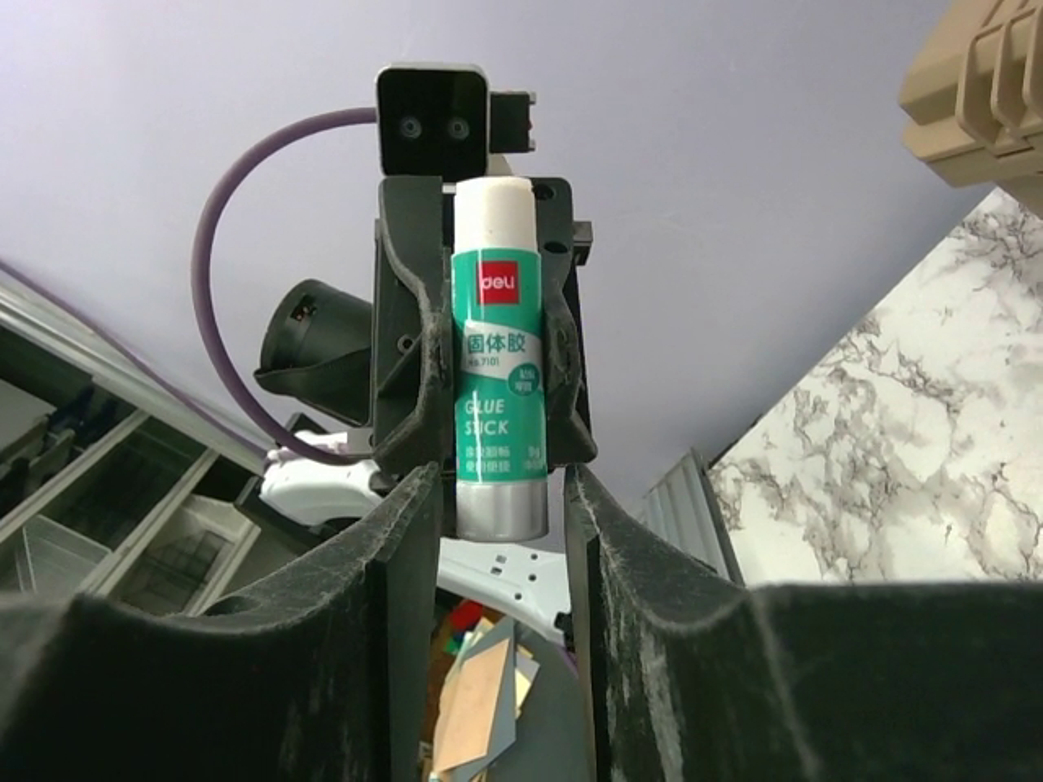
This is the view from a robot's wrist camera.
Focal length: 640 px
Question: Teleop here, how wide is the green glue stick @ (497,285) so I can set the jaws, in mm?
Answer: About 17 mm.

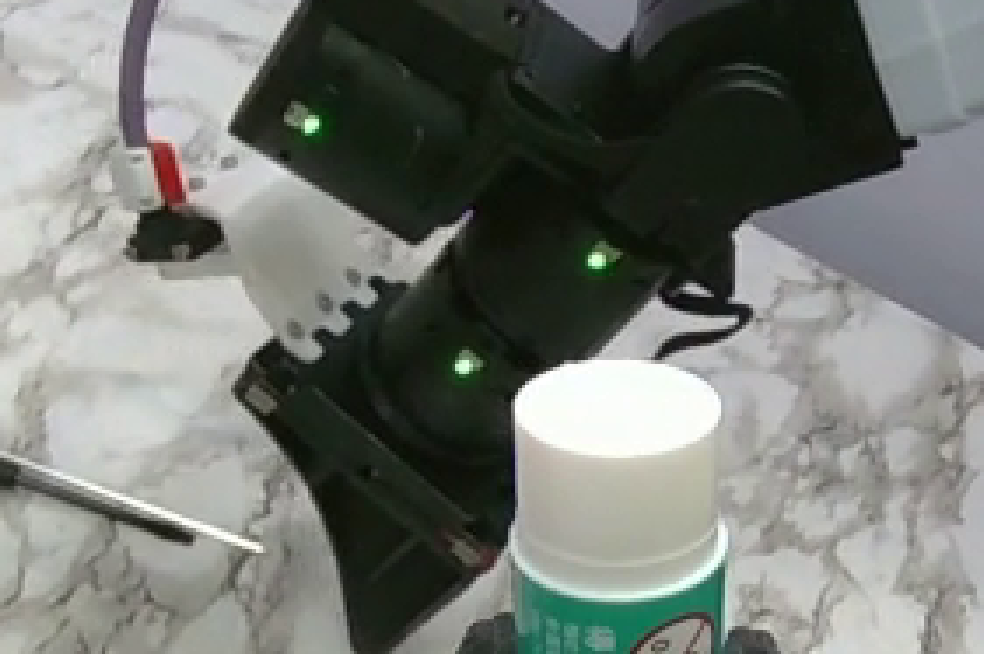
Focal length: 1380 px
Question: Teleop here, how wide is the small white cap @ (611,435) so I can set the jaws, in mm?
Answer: About 16 mm.

